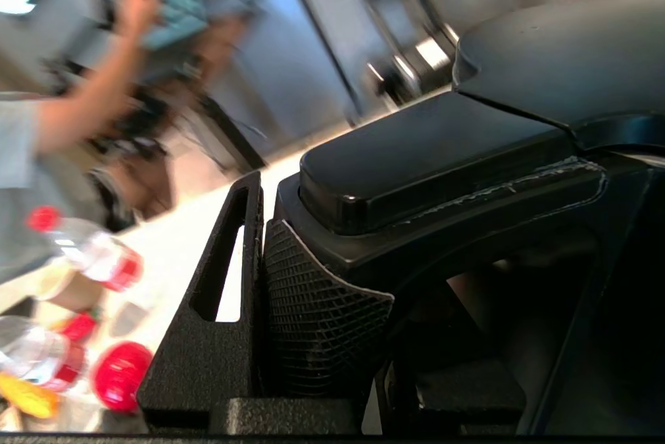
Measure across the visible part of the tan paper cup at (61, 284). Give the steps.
Actual span ≈ 9.7 cm
Edge pixels: (40, 277), (100, 297)
Span in the image = √((100 - 40)² + (297 - 277)²) = 63 px
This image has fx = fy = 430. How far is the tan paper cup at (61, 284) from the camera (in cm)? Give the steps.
Depth = focal length × actual span / span in the image = 430 × 9.7 / 63 = 66.2 cm
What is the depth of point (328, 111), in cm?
196.6
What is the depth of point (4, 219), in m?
0.93
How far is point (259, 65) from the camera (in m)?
1.81
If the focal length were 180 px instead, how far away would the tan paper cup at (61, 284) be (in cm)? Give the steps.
Depth = focal length × actual span / span in the image = 180 × 9.7 / 63 = 27.7 cm
